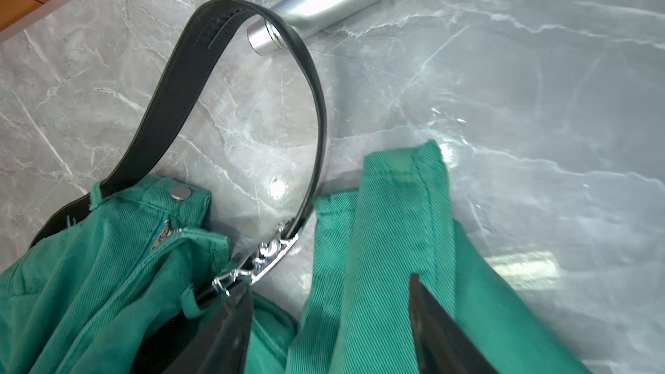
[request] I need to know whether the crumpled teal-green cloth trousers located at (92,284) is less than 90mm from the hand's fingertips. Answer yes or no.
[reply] No.
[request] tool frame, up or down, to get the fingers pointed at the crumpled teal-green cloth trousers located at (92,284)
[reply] Down.
